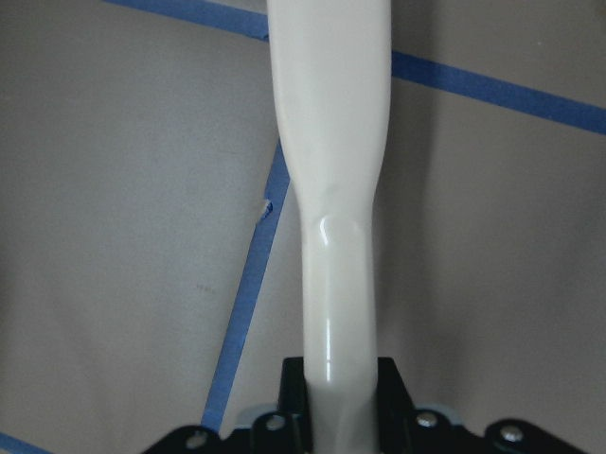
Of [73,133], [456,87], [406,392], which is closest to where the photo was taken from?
[406,392]

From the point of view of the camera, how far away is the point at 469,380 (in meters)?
0.206

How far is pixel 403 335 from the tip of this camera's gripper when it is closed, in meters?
0.058

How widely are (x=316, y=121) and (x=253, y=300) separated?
0.348ft

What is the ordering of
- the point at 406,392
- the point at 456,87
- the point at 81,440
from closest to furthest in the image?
the point at 406,392 < the point at 456,87 < the point at 81,440

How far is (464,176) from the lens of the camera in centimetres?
19.1

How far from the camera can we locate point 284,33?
0.137 metres

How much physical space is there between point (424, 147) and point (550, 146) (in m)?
0.052

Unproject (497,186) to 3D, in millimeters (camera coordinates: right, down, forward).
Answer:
(83, -17, 190)

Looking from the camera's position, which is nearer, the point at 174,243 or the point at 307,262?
the point at 307,262

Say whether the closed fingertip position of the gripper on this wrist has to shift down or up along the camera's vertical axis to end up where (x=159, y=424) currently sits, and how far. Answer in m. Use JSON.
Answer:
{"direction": "down", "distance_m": 0.046}

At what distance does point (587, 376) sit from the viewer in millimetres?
199

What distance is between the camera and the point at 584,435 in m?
0.203

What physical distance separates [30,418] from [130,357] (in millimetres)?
72

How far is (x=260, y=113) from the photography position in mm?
198

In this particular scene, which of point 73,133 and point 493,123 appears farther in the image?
point 73,133

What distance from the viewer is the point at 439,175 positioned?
193 millimetres

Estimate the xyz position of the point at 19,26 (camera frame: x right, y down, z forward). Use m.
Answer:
(-0.134, -0.094, 0.204)

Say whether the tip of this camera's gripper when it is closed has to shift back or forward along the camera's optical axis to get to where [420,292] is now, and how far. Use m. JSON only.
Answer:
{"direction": "forward", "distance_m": 0.042}

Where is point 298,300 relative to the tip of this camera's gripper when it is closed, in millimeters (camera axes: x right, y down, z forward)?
(-15, -23, 50)

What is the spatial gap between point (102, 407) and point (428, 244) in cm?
18.8

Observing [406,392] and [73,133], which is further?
[73,133]

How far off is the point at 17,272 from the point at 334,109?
191 mm

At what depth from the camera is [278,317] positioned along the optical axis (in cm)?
21.2

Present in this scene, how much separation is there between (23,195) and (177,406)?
13.2cm

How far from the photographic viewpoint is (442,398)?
0.685ft

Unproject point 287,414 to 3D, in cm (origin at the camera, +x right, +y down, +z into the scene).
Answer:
(-0.5, 5.0, 11.7)
